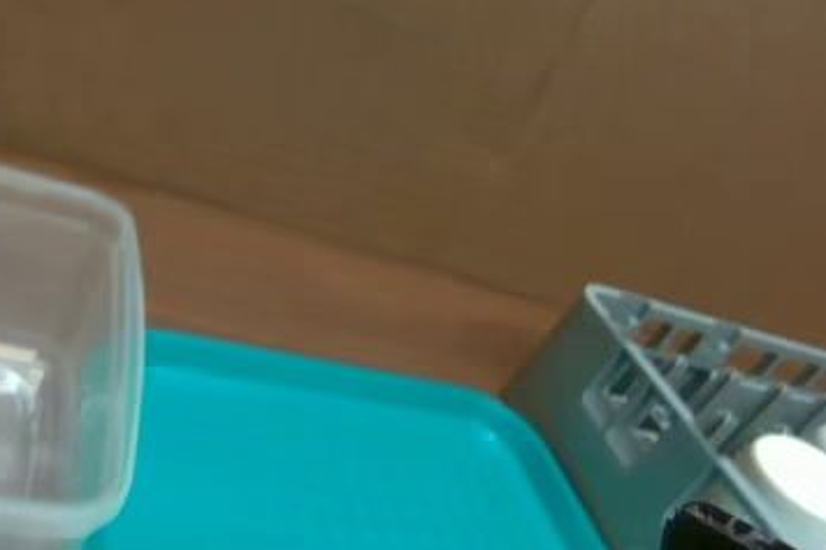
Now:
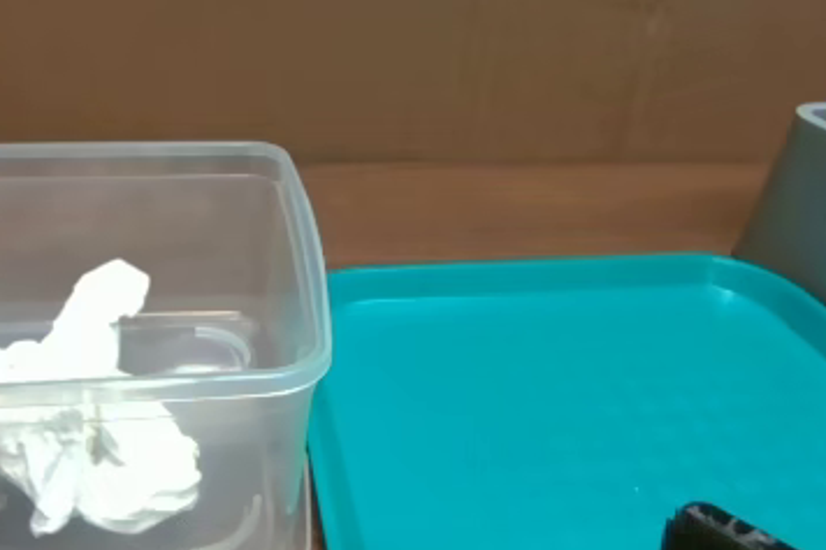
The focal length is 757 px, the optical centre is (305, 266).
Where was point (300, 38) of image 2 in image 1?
[174, 67]
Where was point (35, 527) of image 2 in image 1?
out of view
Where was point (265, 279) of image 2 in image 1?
[73, 333]
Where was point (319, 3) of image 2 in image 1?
[202, 41]
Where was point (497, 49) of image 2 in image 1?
[356, 140]
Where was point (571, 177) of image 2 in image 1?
[387, 276]
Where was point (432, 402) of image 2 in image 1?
[206, 496]
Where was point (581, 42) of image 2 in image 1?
[429, 158]
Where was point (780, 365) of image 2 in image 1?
[513, 516]
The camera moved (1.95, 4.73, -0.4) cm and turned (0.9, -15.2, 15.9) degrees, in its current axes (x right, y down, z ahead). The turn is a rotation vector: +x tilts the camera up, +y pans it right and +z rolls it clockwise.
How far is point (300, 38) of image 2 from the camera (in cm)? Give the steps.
In image 1: (174, 67)
Lens distortion: small
Corrected for the turn = (174, 67) rotated by (-0.9, 15.2, -15.9) degrees = (327, 98)
Parallax in y = 98 - 38 = 60 px
Pixels from centre = 98 - 266 = -168 px
Depth = (focal length * move down - pixels from centre * move ahead) / parallax = (757 * 4.73 - (-168) * (-0.4)) / 60 = (3580.61 - 67.2) / 60 = 3513.41 / 60 = 58.6 cm
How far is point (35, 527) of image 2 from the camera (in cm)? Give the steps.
In image 1: out of view, so can't triangulate
Depth by eye: about 25.1 cm
